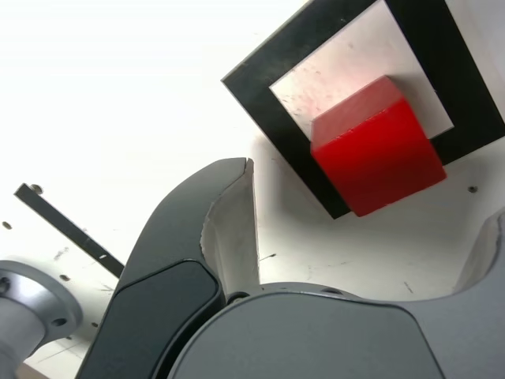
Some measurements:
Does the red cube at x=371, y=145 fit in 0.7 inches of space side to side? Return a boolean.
false
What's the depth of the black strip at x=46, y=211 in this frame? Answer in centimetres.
24.1
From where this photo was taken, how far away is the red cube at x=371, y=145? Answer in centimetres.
12.1
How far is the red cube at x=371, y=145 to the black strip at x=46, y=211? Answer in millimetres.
243
